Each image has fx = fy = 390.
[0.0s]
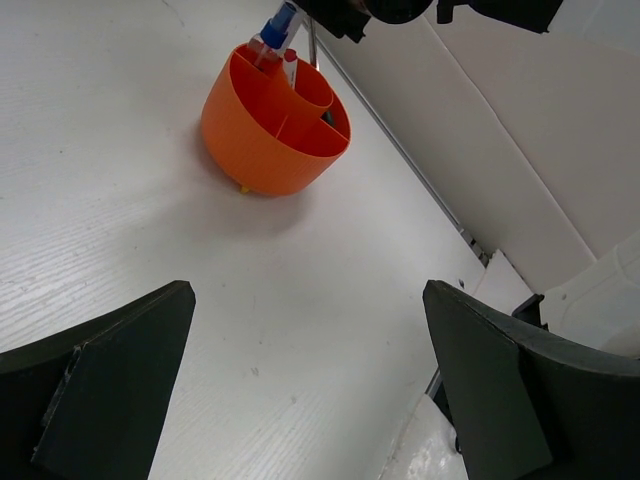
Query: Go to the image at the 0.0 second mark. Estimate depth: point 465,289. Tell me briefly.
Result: Looks like 61.6 centimetres.
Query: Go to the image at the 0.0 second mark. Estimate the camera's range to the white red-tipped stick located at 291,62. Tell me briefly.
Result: About 37.5 centimetres.
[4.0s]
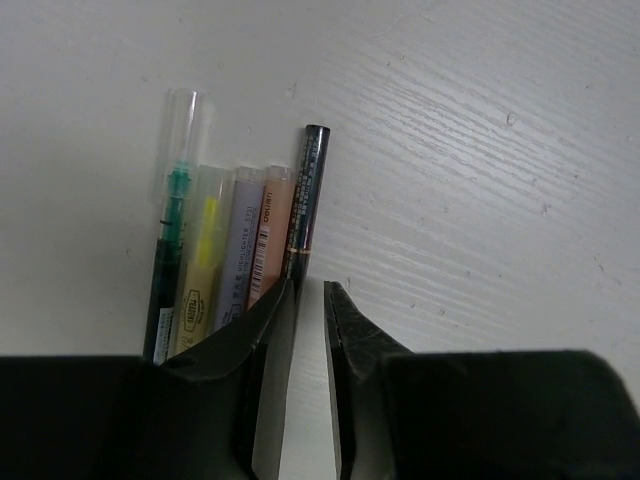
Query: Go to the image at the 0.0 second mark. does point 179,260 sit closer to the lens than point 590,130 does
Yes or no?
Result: Yes
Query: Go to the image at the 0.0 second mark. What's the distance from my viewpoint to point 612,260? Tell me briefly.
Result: I'd say 35.6 centimetres.
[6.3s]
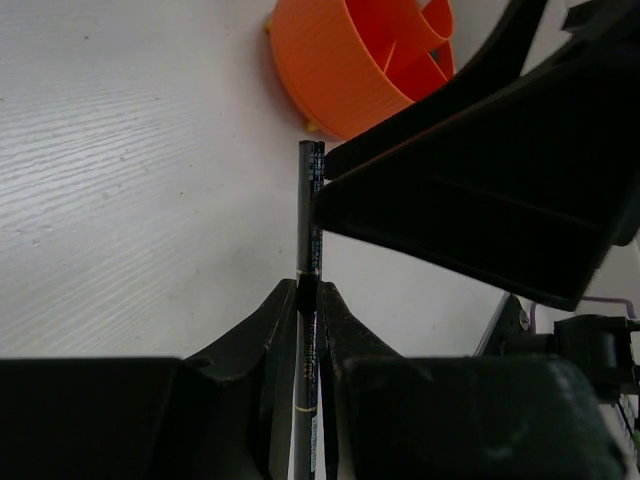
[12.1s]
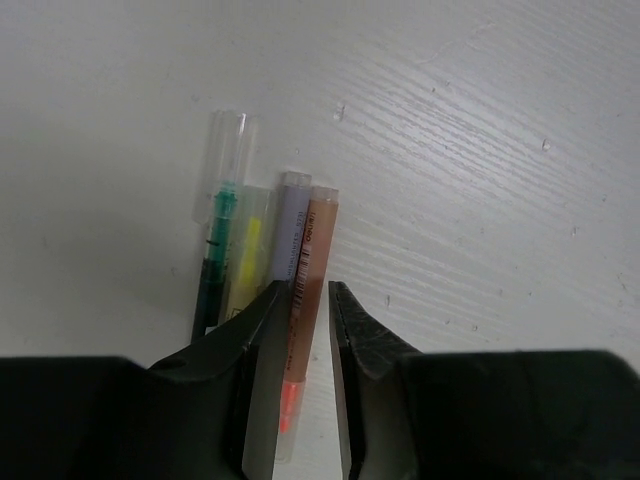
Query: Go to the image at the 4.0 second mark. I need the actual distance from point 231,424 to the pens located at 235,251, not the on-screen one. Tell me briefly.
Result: Straight line: 10.3 centimetres.
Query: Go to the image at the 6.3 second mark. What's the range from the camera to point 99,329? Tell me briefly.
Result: Roughly 20.3 centimetres from the viewpoint.
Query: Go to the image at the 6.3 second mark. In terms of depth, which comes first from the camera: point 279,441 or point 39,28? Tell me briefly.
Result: I'd say point 279,441.
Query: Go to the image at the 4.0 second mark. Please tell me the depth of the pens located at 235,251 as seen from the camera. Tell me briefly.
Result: It's about 15.5 centimetres away.
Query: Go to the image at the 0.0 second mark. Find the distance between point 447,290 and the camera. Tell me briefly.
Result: Its depth is about 12.8 centimetres.
